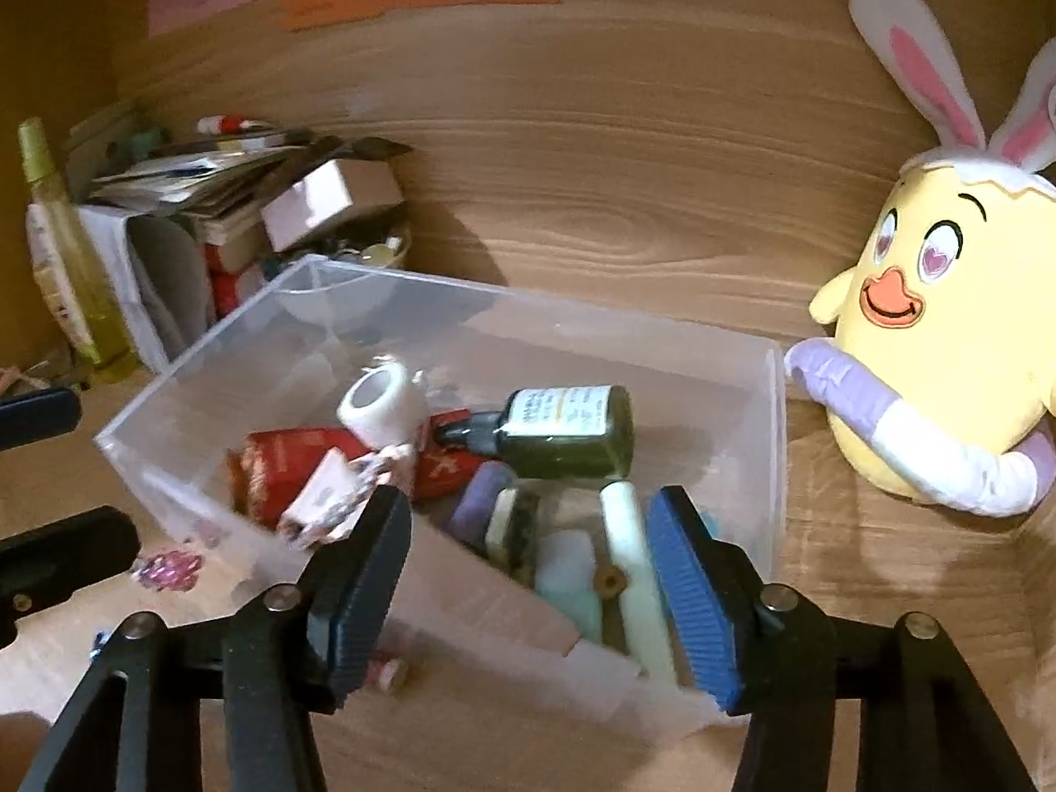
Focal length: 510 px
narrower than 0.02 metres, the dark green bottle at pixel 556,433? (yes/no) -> No.
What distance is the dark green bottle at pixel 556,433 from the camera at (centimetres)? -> That's 21.3 centimetres.
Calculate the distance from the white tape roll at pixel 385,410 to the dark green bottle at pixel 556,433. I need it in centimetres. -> 8.0 centimetres or so.
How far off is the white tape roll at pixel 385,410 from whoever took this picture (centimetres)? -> I'd say 23.0 centimetres.
